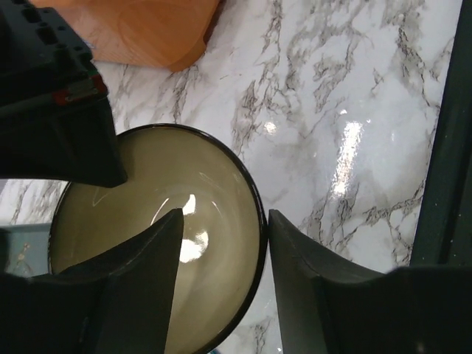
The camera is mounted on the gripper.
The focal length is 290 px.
<question>I need the distance between the fingertips and the tan bowl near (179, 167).</question>
<answer>0.060 meters.</answer>
